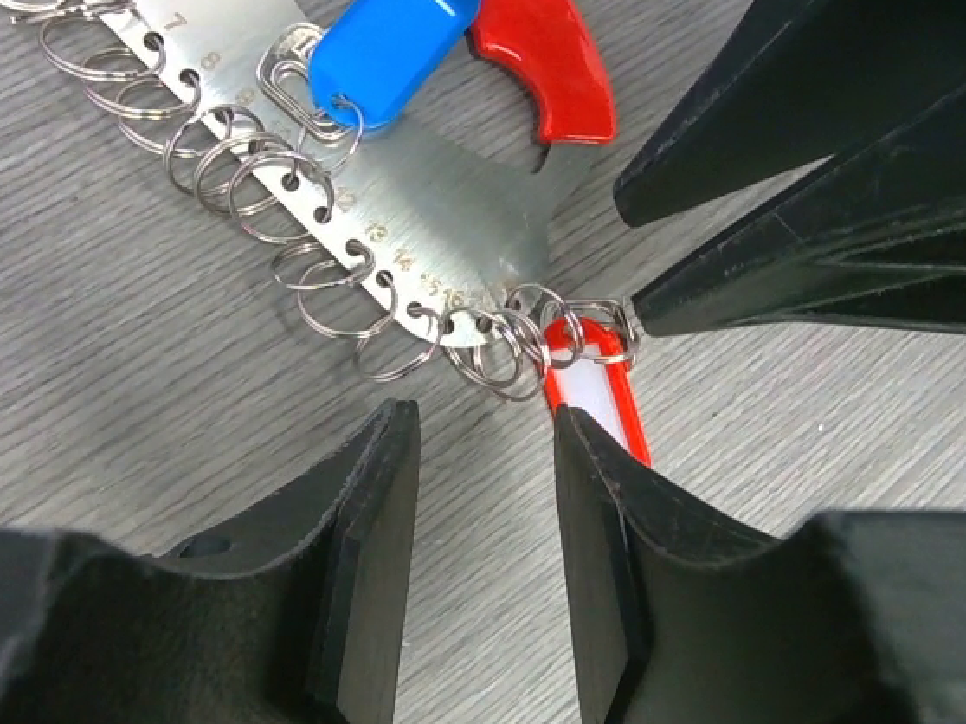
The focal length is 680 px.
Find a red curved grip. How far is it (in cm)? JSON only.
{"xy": [530, 32], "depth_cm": 16.3}
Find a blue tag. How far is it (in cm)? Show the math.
Position in the image: (392, 37)
Endpoints: (356, 1), (437, 66)
Size in pixels = √((437 - 356)² + (66 - 1)²) = 104 px
Actual size ≈ 2.2 cm
Distance from the camera = focal length × actual size / size in pixels = 680 × 2.2 / 104 = 14.4 cm
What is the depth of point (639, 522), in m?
0.080
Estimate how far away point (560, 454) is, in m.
0.125
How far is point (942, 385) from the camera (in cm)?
21.5
